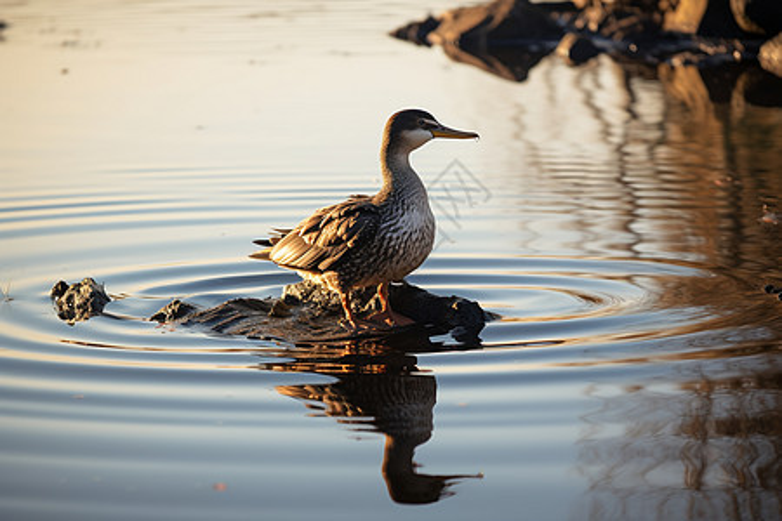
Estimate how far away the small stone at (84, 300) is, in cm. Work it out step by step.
Endpoints: (51, 299), (111, 300)
True size ≈ 37.8 cm
Size in pixels = √((111 − 51)² + (300 − 299)²) = 60 px
Focal length ≈ 1190 px
Distance = focal length × true size / size in pixels = 1190 × 37.8 / 60 = 749.7 cm
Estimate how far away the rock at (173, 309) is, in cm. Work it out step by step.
Endpoints: (149, 318), (196, 306)
True size ≈ 30.3 cm
Size in pixels = √((196 − 149)² + (318 − 306)²) = 49 px
Distance = focal length × true size / size in pixels = 1190 × 30.3 / 49 = 735.9 cm
